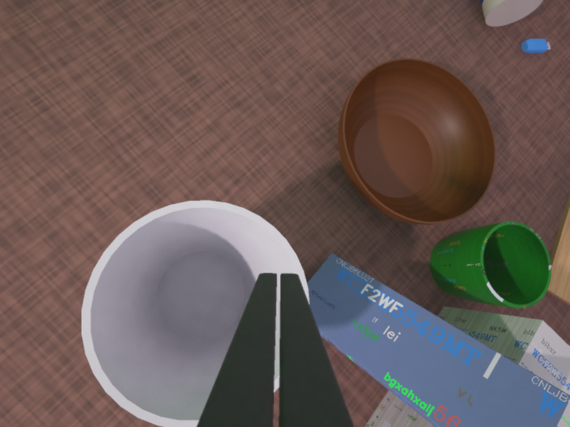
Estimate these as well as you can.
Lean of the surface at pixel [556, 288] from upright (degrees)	90°
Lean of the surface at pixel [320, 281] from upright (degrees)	48°
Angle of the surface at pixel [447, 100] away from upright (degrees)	26°
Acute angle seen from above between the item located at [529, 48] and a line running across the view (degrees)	10°
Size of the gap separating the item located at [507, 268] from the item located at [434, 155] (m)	0.013 m
